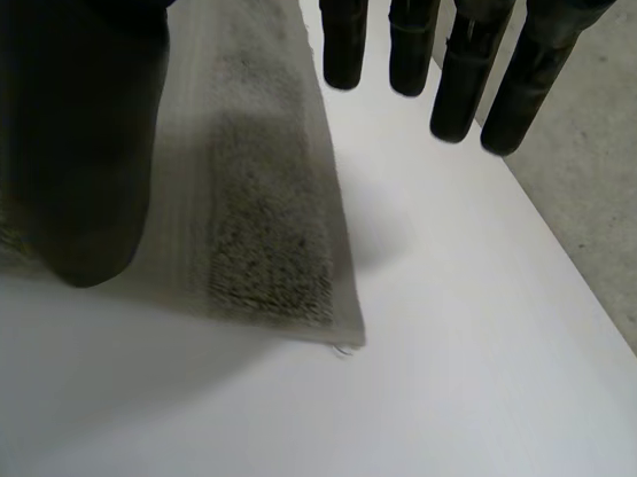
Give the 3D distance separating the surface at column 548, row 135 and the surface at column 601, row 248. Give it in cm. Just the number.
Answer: 14.0
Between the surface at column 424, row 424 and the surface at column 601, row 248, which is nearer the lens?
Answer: surface at column 424, row 424
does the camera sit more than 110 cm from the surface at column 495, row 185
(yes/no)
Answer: no
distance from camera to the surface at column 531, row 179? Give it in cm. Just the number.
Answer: 52.1
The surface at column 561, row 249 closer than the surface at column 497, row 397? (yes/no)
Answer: no
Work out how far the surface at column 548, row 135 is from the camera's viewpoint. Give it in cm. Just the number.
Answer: 50.3
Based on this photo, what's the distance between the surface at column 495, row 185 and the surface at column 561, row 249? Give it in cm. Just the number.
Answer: 12.6
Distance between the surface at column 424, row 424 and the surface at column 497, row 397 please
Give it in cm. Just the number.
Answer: 7.6
